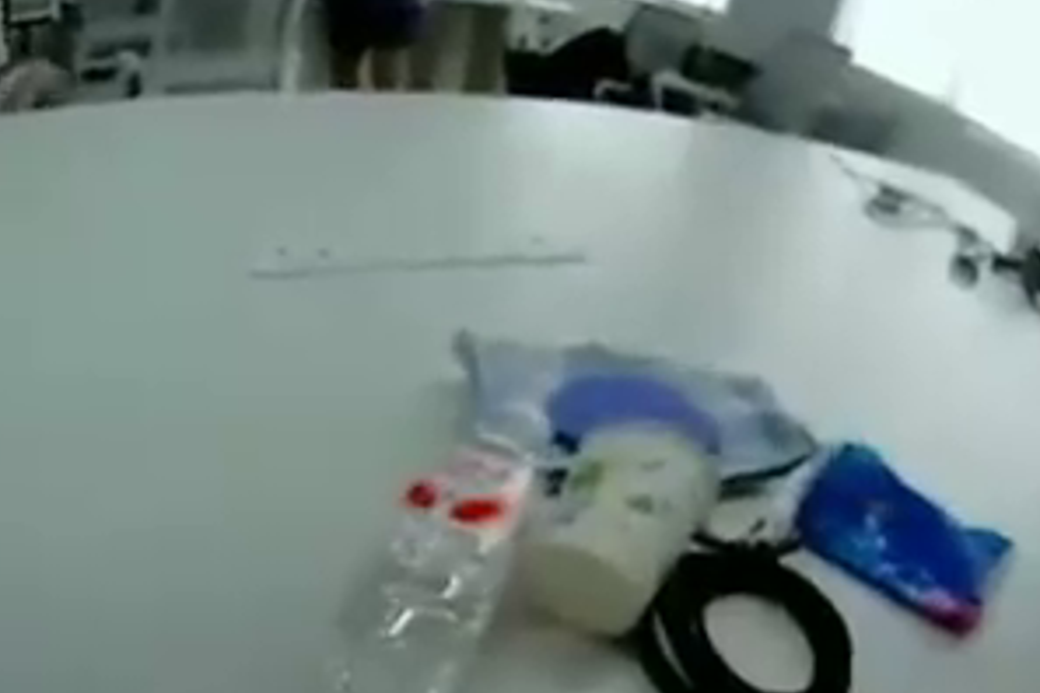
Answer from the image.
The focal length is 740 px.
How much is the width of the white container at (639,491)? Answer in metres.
Something like 0.057 metres.
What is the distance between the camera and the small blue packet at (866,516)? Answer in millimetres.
The small blue packet at (866,516) sits about 408 millimetres away.
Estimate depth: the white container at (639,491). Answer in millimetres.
The camera is 312 millimetres from the white container at (639,491).
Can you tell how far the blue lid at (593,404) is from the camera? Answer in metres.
It's roughly 0.442 metres from the lens.
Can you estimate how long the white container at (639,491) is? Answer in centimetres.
Roughly 10.1 centimetres.
